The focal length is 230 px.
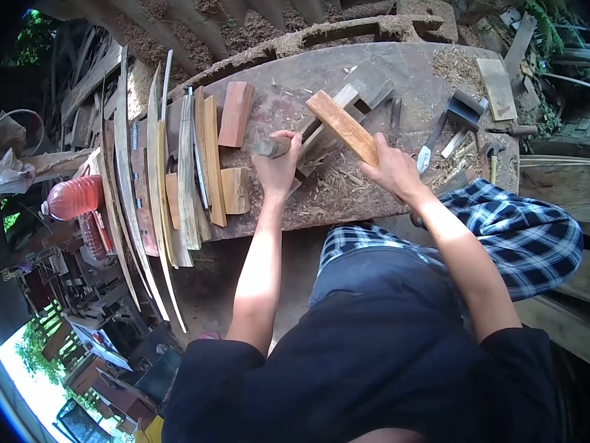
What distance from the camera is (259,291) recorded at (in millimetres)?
345

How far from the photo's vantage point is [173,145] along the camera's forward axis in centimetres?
62.4

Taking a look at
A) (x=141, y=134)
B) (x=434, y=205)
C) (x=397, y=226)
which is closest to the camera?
(x=434, y=205)

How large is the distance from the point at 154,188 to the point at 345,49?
0.730 meters

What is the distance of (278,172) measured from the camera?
362 mm

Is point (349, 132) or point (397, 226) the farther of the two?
point (397, 226)

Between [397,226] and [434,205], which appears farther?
[397,226]

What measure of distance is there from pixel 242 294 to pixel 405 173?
34.1 centimetres

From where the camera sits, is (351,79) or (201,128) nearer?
(351,79)

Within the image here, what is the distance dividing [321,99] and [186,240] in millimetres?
549

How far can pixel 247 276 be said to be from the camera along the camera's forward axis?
0.356m

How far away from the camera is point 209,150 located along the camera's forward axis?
0.579 metres

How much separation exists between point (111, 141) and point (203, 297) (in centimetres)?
134.0

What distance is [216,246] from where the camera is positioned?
146.9cm

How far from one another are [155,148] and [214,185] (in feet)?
0.871

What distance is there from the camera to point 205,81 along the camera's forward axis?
633mm

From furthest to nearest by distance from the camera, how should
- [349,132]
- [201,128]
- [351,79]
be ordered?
1. [201,128]
2. [351,79]
3. [349,132]

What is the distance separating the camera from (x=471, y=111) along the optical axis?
1.371 ft

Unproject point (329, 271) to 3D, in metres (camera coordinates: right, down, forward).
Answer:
(0.062, 0.089, 0.398)

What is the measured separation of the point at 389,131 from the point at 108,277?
209.9cm

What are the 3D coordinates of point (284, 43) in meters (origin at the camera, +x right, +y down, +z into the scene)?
(-0.037, -0.527, 0.521)

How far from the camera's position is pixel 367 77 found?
449 millimetres

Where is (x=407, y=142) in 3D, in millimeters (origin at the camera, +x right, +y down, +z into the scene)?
(291, -207, 514)
